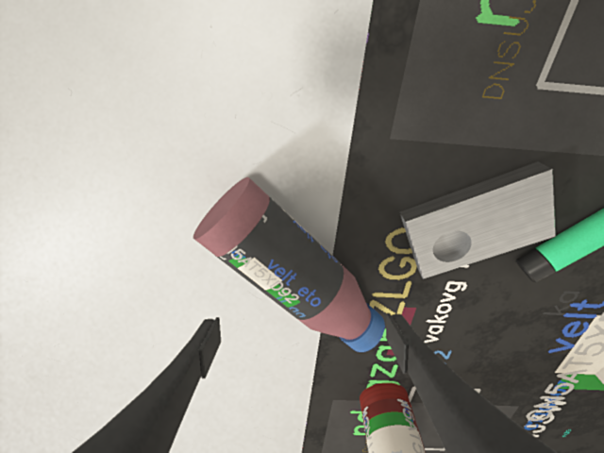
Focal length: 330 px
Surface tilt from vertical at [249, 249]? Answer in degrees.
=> 80°.
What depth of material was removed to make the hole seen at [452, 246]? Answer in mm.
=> 7 mm.
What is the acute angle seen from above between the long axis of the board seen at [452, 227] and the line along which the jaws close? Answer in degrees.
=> 22°.
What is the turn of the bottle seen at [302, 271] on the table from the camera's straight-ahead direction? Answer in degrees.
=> 41°.
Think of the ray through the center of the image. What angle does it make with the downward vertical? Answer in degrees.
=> 30°.
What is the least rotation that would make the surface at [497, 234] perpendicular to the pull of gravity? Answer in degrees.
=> 0°.
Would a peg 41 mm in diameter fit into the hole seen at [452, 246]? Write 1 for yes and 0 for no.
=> 0
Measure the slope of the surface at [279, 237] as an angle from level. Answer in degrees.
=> 49°.
